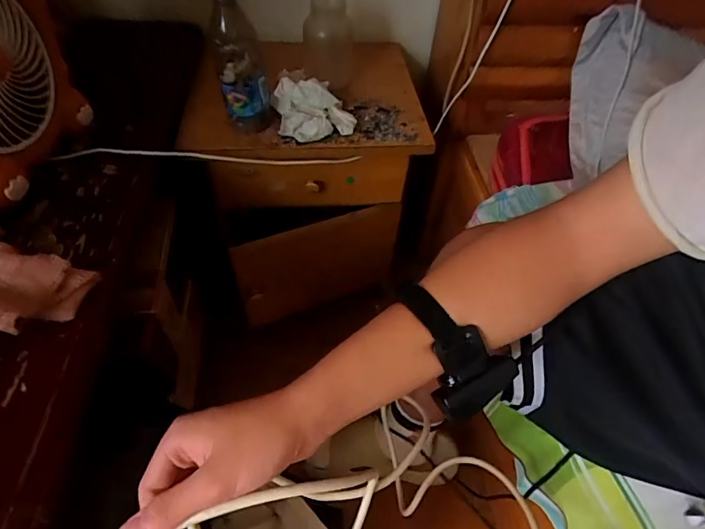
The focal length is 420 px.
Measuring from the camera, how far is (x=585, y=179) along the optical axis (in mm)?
643

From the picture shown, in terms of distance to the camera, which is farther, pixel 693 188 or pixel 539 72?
pixel 539 72

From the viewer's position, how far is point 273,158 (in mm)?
628

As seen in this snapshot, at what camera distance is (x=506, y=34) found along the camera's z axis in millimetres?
655

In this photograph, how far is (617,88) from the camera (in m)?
0.67

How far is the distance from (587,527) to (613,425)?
14.1cm

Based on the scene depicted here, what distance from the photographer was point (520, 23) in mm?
647

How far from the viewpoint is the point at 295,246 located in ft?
2.32

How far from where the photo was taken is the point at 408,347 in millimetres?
305

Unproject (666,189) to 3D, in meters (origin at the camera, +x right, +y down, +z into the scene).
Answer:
(0.188, -0.045, 0.250)

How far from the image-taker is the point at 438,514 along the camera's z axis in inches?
29.44

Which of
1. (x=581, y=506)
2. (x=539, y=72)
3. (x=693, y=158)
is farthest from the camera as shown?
(x=539, y=72)

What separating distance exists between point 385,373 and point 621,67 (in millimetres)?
660

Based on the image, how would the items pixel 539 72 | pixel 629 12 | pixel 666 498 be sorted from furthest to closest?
pixel 539 72, pixel 629 12, pixel 666 498

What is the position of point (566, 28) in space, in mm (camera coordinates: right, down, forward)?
(331, -366, 648)

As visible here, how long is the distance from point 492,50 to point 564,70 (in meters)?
0.14

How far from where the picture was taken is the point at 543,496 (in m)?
0.50

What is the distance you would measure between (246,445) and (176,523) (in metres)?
0.06

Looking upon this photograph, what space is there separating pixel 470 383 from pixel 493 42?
562mm

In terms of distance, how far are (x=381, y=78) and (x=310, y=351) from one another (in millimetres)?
558

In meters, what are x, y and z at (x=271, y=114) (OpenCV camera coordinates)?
(-0.124, -0.231, 0.642)

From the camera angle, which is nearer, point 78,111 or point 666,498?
point 666,498
